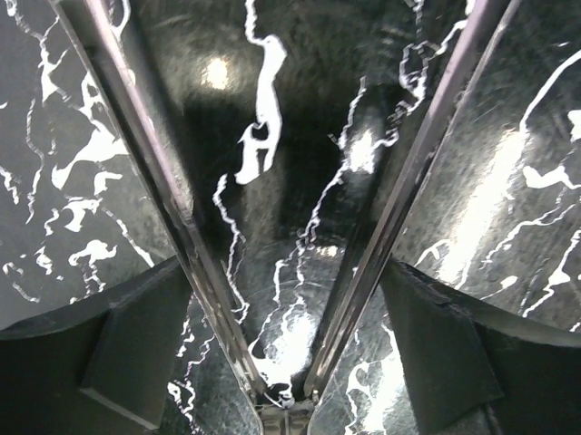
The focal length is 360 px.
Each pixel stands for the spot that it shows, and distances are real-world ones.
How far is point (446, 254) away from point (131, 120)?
135 millimetres

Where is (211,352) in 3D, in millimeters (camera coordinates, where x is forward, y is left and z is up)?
(178, 41, -67)

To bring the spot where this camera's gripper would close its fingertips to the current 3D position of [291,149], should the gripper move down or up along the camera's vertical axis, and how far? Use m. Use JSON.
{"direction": "up", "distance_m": 0.045}

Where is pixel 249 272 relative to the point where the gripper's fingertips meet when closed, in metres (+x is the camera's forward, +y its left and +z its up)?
(0.006, 0.017, -0.003)

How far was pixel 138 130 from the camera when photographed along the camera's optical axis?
0.424ft

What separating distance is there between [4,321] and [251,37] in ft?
0.588

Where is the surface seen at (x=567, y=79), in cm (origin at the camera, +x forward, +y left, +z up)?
(11.7, -9.2, 4.8)

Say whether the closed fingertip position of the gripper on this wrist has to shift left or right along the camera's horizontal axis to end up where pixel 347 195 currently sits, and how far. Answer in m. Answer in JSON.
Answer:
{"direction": "right", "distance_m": 0.023}

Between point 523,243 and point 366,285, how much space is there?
67 mm

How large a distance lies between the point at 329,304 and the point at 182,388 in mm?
97

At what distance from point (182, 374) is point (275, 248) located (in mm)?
93

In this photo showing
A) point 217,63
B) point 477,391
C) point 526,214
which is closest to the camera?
point 477,391

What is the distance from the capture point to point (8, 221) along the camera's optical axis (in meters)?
0.148

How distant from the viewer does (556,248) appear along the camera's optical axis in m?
0.146

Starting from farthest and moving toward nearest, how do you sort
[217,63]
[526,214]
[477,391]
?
[526,214] > [217,63] > [477,391]

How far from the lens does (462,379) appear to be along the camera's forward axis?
0.082 metres

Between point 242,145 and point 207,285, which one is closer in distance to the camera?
point 242,145

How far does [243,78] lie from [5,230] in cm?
12.2

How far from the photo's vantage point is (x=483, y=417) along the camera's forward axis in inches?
2.90

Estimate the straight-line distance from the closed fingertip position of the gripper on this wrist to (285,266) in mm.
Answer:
5

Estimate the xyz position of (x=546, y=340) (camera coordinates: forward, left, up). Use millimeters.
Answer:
(67, -48, -23)

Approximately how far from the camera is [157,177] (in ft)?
0.449

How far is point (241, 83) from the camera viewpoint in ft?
0.398

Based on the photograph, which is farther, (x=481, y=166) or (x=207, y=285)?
(x=207, y=285)

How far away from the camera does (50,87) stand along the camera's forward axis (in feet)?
0.405

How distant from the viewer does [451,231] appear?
14.4 centimetres

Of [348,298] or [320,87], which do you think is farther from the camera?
[348,298]
